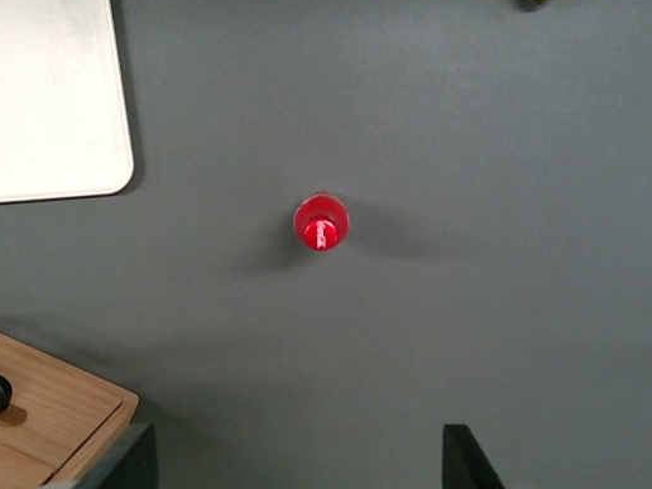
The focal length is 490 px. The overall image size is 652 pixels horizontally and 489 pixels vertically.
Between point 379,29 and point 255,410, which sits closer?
point 379,29

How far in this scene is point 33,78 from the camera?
1.810 feet

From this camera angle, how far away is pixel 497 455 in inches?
24.72

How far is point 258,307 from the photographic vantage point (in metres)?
0.59

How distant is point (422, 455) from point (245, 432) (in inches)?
9.20

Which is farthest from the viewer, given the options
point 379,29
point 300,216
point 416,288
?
point 416,288

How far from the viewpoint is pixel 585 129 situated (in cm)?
56.8

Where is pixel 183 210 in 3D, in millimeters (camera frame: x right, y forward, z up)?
(-168, 576, 40)

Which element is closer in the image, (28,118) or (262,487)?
(28,118)

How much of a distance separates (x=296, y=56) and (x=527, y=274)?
0.38 metres

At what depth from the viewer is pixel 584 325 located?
23.73 inches

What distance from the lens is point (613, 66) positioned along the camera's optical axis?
0.56 meters

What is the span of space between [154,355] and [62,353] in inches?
4.58

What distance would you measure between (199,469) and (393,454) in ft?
0.84

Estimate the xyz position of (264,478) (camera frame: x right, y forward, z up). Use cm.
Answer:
(-8.1, 62.9, -31.0)

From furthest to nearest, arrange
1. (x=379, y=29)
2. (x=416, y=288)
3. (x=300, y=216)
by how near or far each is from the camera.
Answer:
(x=416, y=288), (x=379, y=29), (x=300, y=216)

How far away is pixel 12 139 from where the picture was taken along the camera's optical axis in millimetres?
561

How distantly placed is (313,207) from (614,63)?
1.291 feet

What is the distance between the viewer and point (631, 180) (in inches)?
22.72

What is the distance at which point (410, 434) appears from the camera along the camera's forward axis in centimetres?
62.2

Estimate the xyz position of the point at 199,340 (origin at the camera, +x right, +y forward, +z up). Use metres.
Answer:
(-0.158, 0.600, -0.120)

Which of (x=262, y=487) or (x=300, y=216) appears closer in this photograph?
(x=300, y=216)

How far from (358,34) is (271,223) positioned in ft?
0.76
